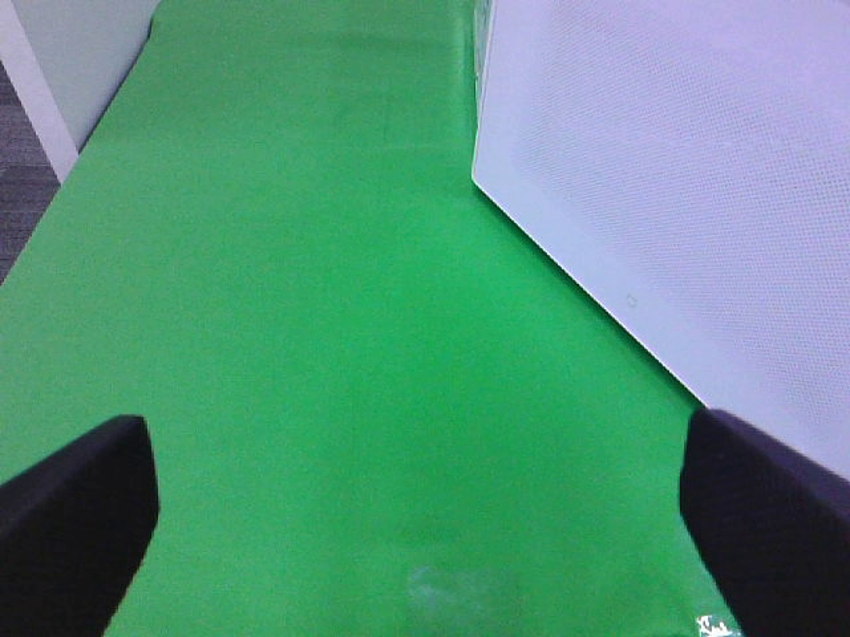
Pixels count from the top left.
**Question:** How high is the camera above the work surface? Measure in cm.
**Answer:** 36.2 cm

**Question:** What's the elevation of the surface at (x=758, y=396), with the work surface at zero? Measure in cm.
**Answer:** 4.8 cm

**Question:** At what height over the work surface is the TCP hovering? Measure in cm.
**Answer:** 25.1 cm

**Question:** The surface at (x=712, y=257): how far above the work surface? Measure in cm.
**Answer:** 10.8 cm

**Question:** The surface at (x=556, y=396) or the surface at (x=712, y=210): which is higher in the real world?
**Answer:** the surface at (x=712, y=210)

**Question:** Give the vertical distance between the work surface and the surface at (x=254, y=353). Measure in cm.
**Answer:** 0.0 cm

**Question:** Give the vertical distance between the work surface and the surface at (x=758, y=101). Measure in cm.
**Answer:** 19.8 cm

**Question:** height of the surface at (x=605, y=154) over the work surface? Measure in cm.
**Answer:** 12.0 cm

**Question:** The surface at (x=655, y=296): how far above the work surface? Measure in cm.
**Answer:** 5.3 cm

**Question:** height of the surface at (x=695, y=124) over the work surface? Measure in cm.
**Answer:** 17.0 cm

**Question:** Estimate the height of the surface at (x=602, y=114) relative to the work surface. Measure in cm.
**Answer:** 14.2 cm

